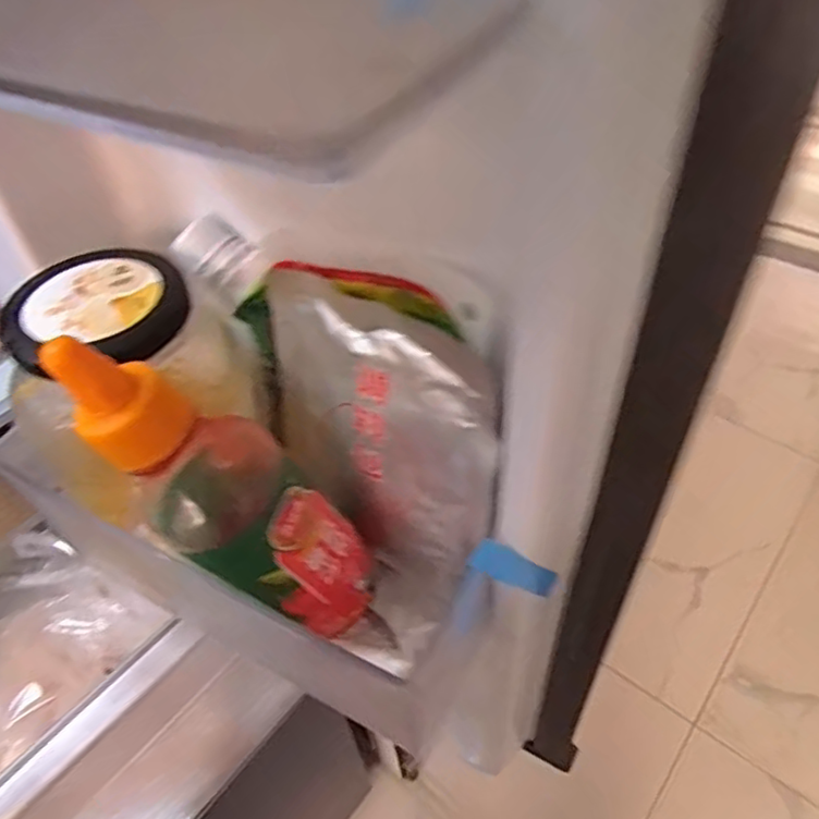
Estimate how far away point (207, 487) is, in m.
0.241
